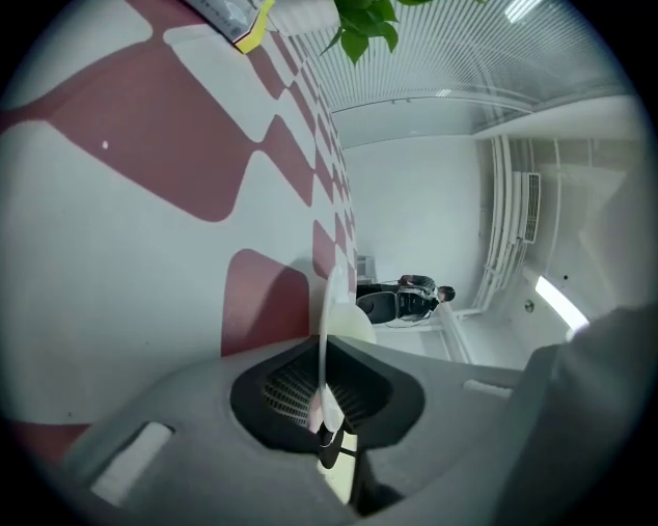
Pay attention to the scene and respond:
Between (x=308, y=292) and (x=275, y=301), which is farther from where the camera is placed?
(x=308, y=292)

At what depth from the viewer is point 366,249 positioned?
2.716 metres

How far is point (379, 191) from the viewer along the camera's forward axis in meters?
2.232

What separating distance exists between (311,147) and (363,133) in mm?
1719

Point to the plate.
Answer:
[325, 330]

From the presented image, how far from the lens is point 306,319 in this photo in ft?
0.453

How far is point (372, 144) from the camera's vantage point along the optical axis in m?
1.885

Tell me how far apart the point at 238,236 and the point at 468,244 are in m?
3.440

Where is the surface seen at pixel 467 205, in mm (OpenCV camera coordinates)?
(2319, -950, 2049)

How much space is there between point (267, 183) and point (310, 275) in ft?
0.301

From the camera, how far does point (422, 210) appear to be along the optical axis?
2.241 metres

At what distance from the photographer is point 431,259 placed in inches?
101.54

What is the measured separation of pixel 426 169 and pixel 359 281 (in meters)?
2.009

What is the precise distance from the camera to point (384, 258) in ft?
8.974

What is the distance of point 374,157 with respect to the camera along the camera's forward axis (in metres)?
1.990

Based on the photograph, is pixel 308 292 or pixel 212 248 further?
pixel 308 292

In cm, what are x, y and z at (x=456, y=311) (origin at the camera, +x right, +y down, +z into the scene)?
(245.3, 94.0, 248.8)
